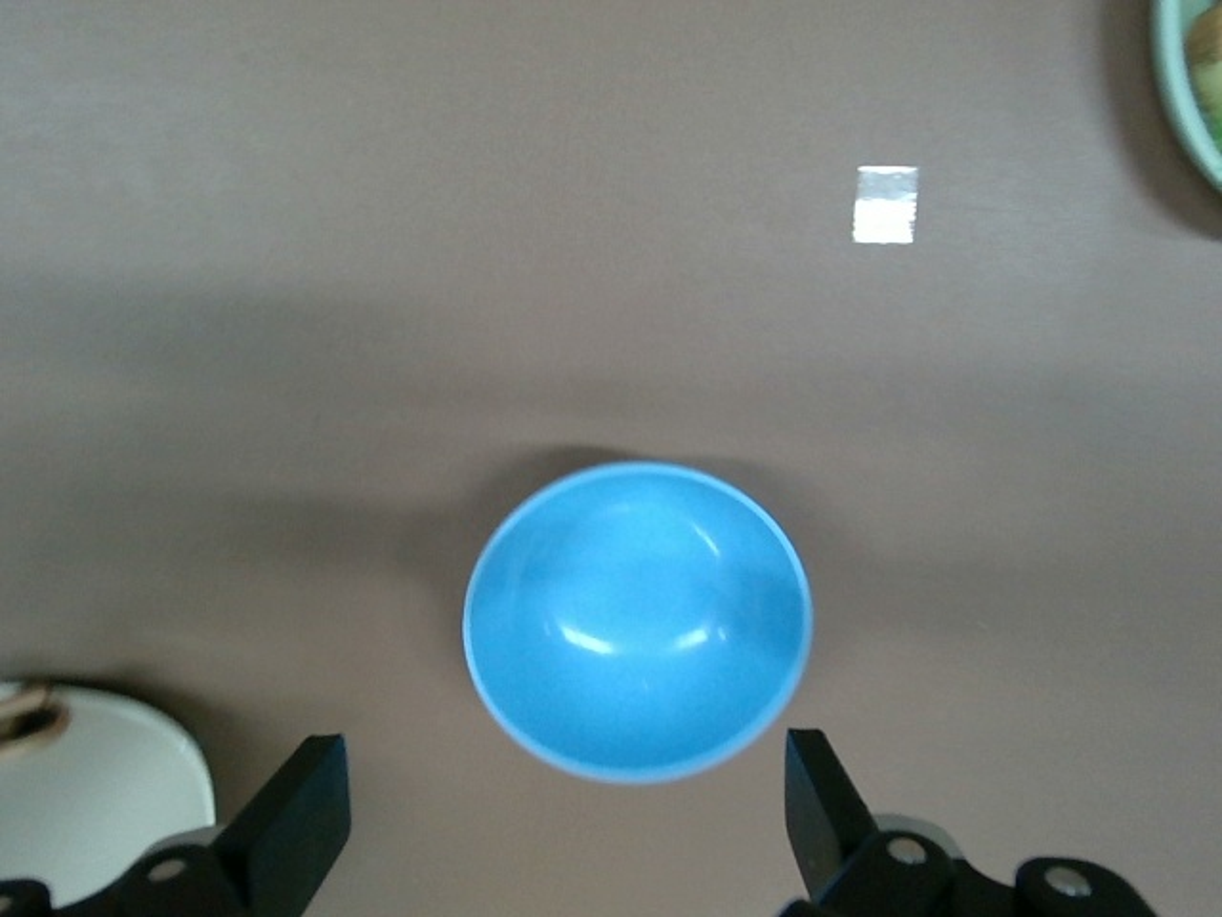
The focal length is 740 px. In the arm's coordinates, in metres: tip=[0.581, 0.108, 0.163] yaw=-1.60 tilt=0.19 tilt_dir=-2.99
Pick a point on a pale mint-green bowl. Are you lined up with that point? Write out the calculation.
Pale mint-green bowl: pixel (1177, 85)
Going straight down, the gripper lands at: (579, 517)
Gap right in the picture: about 0.225 m
Gap up in the picture: about 0.164 m
Picture right, in the arm's axes = (cos(yaw), sin(yaw)) = (cos(-1.60), sin(-1.60)) = (-0.029, -1.000)
Picture up, in the arm's axes = (-sin(yaw), cos(yaw)) = (1.000, -0.029)
Move = gap right * picture right + gap up * picture up = 0.225 * (-0.029, -1.000) + 0.164 * (1.000, -0.029) = (0.157, -0.230) m
Goal = tip + move = (0.581, 0.108) + (0.157, -0.230) = (0.738, -0.122) m
Distance to move = sqrt(0.157^2 + (-0.230)^2) = 0.278 m
Lined up (within 0.02 m)? 0.278 >= 0.02, so no
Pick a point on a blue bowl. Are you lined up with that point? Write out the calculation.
Blue bowl: pixel (638, 621)
Going straight down, the gripper lands at: (579, 517)
Gap right in the picture: about 0.026 m
Gap up in the picture: about -0.055 m
Picture right, in the arm's axes = (cos(yaw), sin(yaw)) = (cos(-1.60), sin(-1.60)) = (-0.029, -1.000)
Picture up, in the arm's axes = (-sin(yaw), cos(yaw)) = (1.000, -0.029)
Move = gap right * picture right + gap up * picture up = 0.026 * (-0.029, -1.000) + (-0.055) * (1.000, -0.029) = (-0.056, -0.024) m
Goal = tip + move = (0.581, 0.108) + (-0.056, -0.024) = (0.525, 0.084) m
Distance to move = sqrt((-0.056)^2 + (-0.024)^2) = 0.061 m
Lined up (within 0.02 m)? 0.061 >= 0.02, so no
